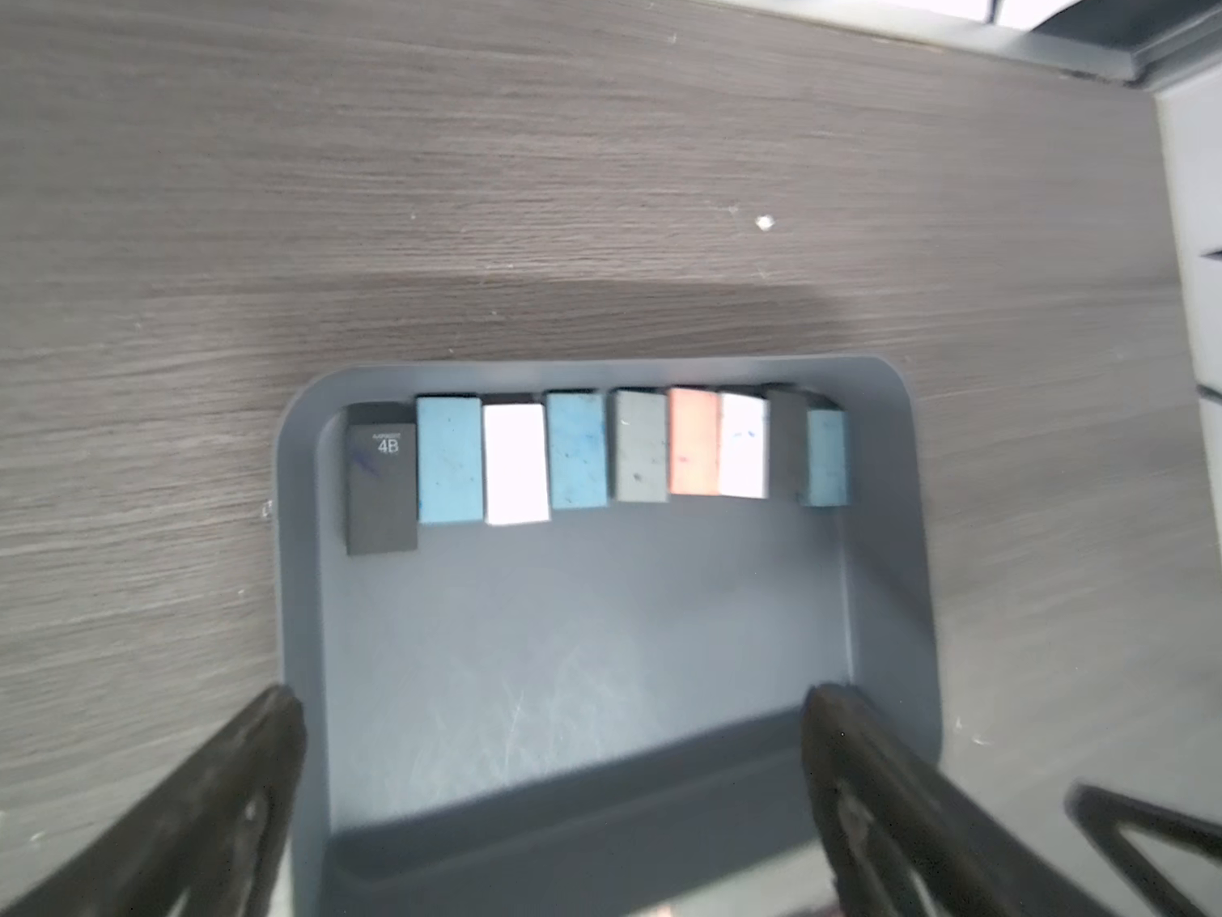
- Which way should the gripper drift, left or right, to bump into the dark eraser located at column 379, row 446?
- left
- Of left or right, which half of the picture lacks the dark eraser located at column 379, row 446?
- right
